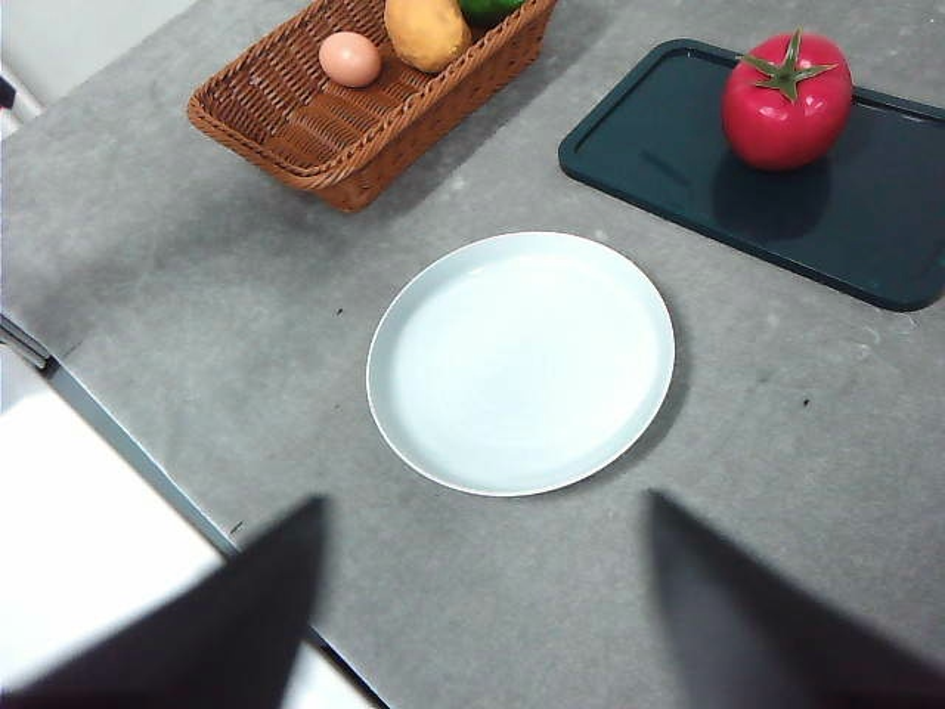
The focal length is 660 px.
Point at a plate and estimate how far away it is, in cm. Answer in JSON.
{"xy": [520, 361], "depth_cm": 40.8}
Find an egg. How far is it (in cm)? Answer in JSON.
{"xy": [349, 58], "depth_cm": 55.9}
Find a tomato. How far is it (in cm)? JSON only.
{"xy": [789, 89], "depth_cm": 39.3}
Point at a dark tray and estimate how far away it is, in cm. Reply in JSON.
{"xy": [854, 220], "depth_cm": 41.1}
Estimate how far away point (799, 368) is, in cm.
37.1
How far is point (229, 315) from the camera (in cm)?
48.9
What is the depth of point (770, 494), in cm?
33.9
